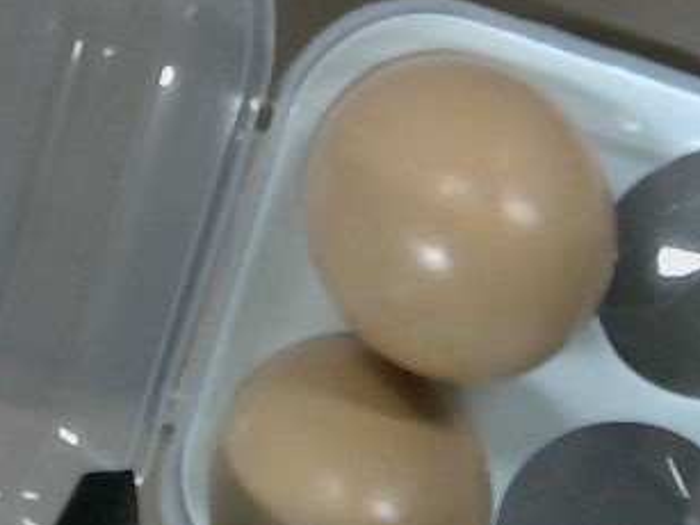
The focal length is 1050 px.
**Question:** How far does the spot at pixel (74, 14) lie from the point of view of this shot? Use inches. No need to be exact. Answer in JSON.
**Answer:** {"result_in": 7}

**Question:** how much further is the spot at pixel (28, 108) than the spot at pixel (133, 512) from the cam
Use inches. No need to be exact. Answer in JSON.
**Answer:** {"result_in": 2}

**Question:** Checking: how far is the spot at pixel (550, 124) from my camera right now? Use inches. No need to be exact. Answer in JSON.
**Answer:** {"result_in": 5}

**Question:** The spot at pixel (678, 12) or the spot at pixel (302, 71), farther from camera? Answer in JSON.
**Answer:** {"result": "spot at pixel (678, 12)"}

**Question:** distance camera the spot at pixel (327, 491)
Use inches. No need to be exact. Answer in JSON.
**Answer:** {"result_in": 5}

